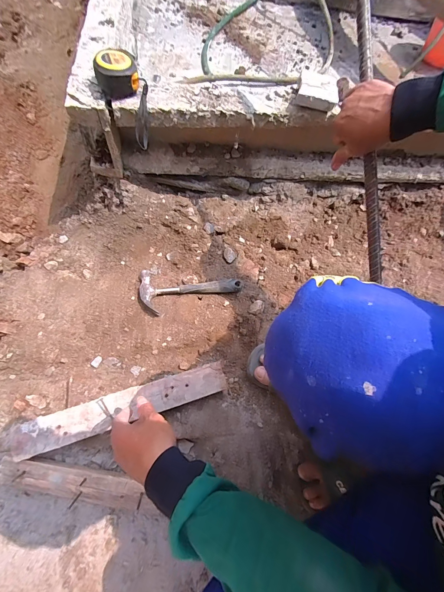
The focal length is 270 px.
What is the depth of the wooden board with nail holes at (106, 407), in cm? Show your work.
Edges: (6, 446), (223, 373)
Actual span ≈ 43.0 cm
Apparent span = √((223 − 6)² + (446 − 373)²) = 229 px
Depth = focal length × actual span ÷ apparent span = 270 × 43.0 ÷ 229 = 50.7 cm
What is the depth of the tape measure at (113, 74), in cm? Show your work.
Edges: (115, 48), (115, 101)
Actual span ≈ 9.8 cm
Apparent span = 101 − 48 = 53 px
Depth = focal length × actual span ÷ apparent span = 270 × 9.8 ÷ 53 = 49.9 cm
